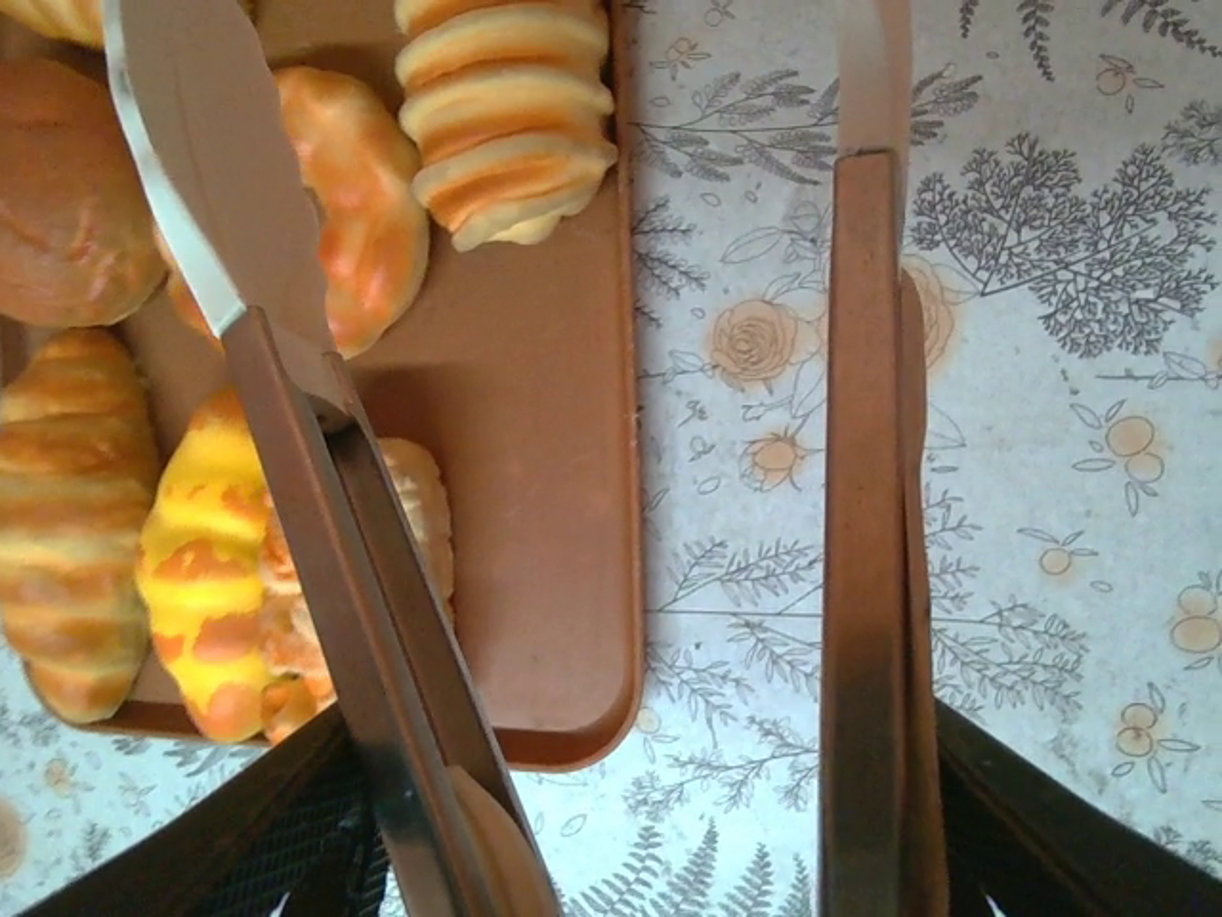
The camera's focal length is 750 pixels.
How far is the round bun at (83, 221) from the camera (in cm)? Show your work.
Actual span: about 8.7 cm
Endpoints: (83, 77), (83, 325)
Span in pixels = 325 - 77 = 248 px
Depth = focal length * actual span / span in pixels = 750 * 8.7 / 248 = 26.3 cm
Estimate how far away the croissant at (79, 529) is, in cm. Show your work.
Actual span: about 15.5 cm
Endpoints: (79, 329), (79, 723)
Span in pixels = 723 - 329 = 394 px
Depth = focal length * actual span / span in pixels = 750 * 15.5 / 394 = 29.5 cm
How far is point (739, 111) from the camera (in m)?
0.24
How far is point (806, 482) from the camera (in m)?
0.24
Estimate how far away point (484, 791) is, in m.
0.08
